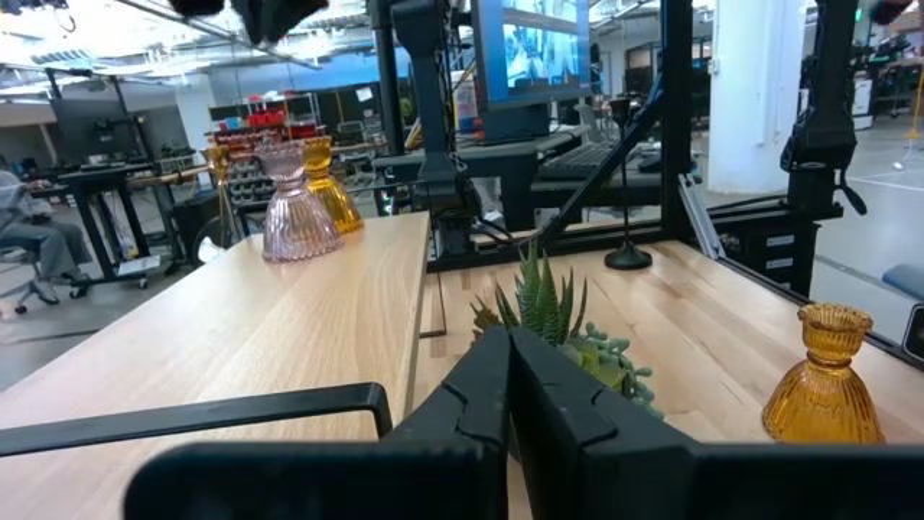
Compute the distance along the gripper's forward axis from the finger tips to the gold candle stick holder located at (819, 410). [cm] 15.1 cm
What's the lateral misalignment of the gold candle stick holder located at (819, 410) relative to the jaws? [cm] Right 21.6 cm
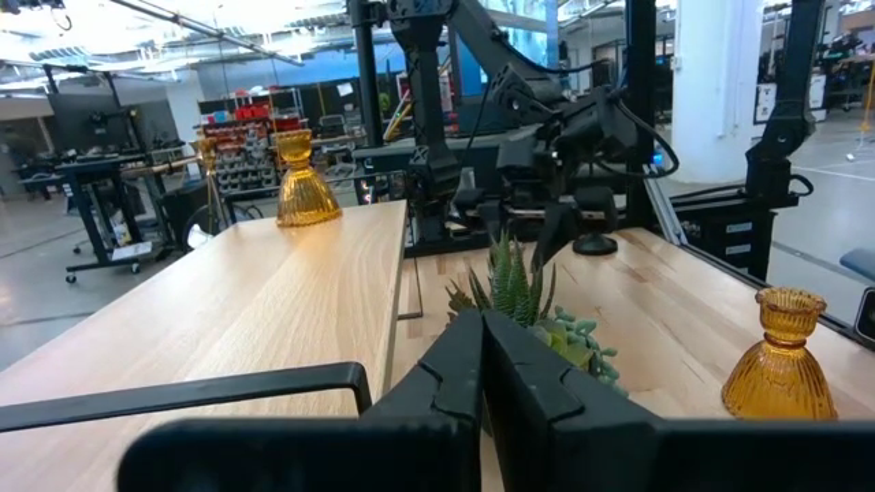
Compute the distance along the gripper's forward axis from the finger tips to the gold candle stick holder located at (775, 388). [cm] 15.1 cm
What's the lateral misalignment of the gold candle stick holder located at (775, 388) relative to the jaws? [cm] Right 21.6 cm
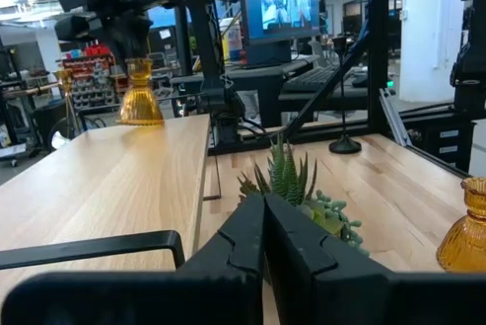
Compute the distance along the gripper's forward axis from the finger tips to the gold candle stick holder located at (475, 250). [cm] 15.1 cm
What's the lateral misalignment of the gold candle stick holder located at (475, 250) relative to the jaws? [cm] Right 21.6 cm
